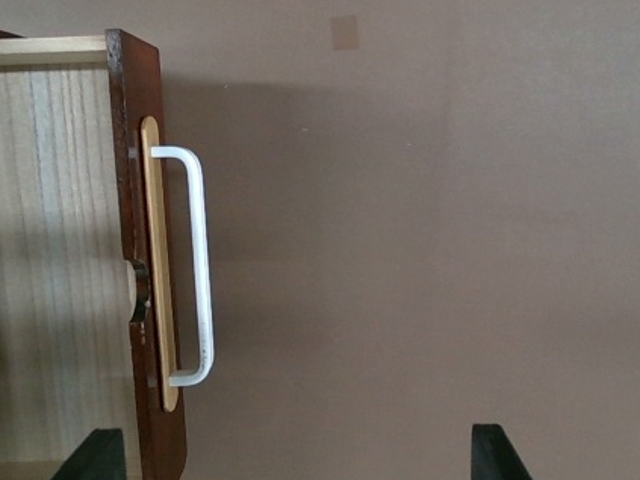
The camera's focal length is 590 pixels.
(1) Is the target, the white handle, left or right of where the fingers are?
Solution: Left
(2) Along the approach direction, how far must the gripper still advance to reach the white handle? Roughly is fine.
Solution: Approx. 24cm
